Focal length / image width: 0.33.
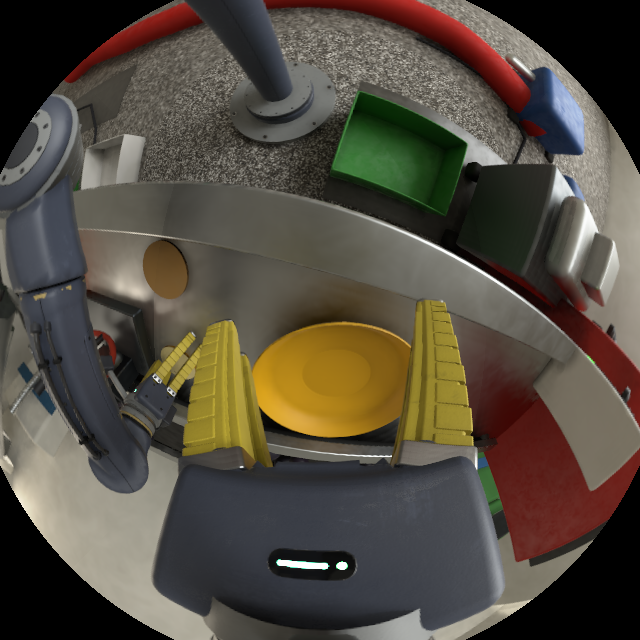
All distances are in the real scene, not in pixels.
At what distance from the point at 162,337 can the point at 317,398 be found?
335 mm

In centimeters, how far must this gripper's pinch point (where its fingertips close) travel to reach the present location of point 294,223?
11.4

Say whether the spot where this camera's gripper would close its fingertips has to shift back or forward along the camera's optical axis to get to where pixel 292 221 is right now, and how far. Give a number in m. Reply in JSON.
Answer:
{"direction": "forward", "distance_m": 0.039}

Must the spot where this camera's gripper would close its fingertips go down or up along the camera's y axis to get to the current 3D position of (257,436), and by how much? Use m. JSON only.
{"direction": "down", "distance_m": 0.047}

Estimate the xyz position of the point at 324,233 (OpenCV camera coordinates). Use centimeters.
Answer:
(0.4, -8.3, 19.1)

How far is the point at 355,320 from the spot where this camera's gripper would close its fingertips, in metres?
0.172

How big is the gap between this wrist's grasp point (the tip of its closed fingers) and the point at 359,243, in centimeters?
10.4

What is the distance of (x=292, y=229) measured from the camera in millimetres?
190

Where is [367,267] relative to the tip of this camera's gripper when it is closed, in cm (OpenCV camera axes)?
(4.4, -6.4, 6.2)

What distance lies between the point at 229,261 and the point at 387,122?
111.0 centimetres

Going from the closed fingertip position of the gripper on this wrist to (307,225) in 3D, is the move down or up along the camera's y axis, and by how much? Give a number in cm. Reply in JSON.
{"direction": "up", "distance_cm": 10.0}

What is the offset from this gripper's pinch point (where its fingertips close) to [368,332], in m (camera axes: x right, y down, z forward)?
(0.065, 0.008, 0.151)

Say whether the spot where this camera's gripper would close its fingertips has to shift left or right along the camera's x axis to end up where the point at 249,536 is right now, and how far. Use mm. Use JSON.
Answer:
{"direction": "left", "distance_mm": 21}

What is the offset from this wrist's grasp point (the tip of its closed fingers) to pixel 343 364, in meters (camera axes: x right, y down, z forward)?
(0.035, 0.064, 0.201)

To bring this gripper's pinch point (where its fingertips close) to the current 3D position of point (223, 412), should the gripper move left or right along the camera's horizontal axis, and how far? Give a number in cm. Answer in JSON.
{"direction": "left", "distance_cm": 4.1}

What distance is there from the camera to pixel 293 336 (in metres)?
0.297

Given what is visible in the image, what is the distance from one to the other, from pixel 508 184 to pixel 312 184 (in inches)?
36.85

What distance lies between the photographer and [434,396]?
64 millimetres

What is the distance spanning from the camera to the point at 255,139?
737 mm

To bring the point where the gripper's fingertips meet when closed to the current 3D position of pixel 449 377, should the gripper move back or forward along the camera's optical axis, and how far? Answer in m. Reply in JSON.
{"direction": "back", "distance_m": 0.078}
